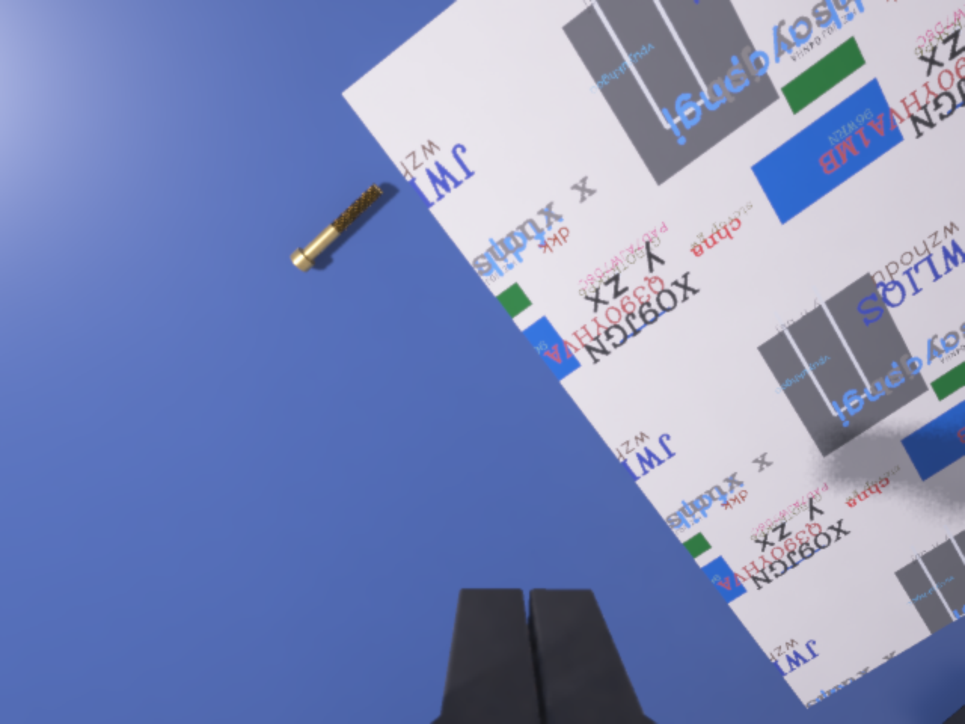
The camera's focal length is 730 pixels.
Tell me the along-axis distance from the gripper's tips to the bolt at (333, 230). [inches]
3.9 inches.

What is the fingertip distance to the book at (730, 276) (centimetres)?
11.4 centimetres.

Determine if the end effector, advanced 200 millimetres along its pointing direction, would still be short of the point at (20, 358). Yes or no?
No.

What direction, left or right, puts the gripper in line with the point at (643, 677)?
Right.

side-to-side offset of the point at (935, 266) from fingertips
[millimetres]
115 millimetres to the right.

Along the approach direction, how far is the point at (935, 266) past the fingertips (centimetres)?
9.3 centimetres.

